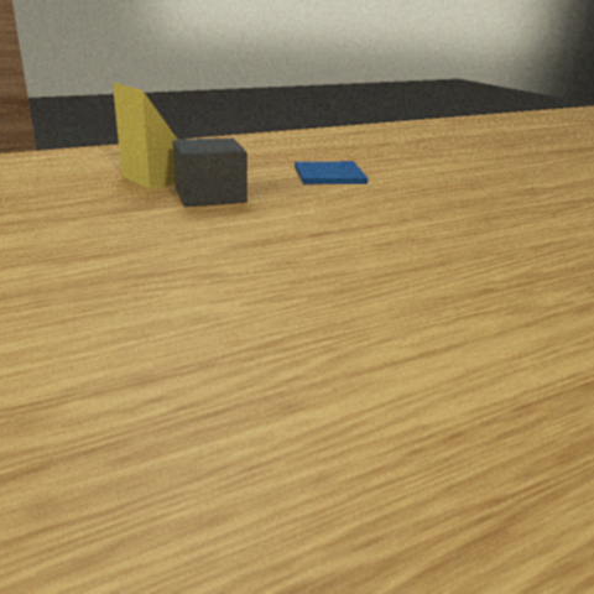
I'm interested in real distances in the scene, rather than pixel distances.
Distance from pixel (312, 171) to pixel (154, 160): 127 mm
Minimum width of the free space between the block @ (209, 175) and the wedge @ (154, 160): 12 mm
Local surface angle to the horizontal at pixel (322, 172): 1°
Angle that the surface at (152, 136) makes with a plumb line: 1°
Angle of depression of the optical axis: 27°
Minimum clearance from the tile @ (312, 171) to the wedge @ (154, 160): 76 mm
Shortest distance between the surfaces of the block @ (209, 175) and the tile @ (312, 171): 54 mm
